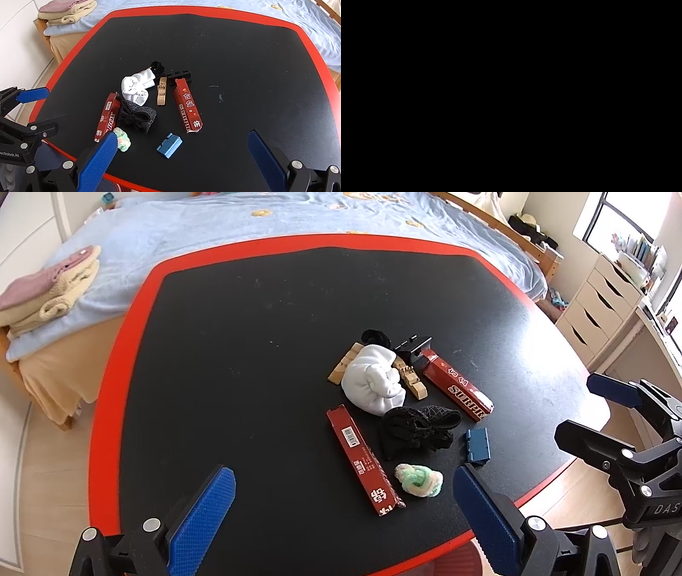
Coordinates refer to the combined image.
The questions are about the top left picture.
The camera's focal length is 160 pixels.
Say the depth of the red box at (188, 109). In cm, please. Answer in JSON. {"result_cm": 22}
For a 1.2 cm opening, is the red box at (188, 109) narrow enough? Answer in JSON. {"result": false}
